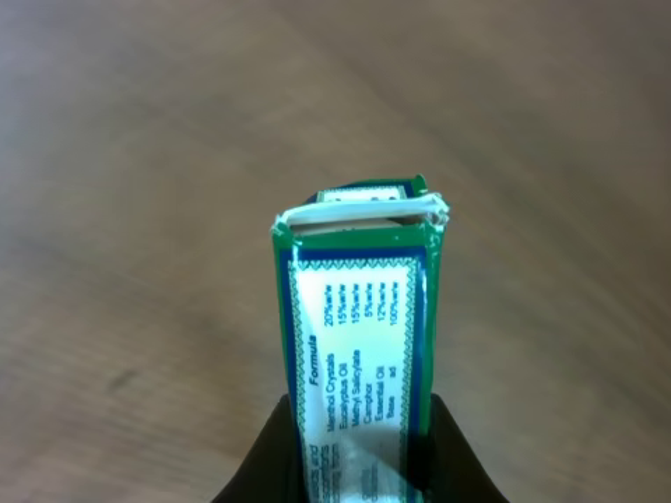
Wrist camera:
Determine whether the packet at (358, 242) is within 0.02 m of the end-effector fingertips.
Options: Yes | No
No
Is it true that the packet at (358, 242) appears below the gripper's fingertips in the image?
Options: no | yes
no
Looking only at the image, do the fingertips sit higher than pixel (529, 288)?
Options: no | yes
no
